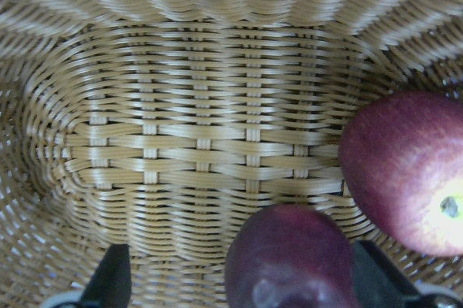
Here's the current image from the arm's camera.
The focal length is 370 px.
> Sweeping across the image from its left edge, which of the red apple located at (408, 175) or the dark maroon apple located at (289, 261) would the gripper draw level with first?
the dark maroon apple
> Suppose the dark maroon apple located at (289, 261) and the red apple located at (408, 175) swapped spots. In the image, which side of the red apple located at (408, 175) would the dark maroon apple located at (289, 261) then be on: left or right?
right
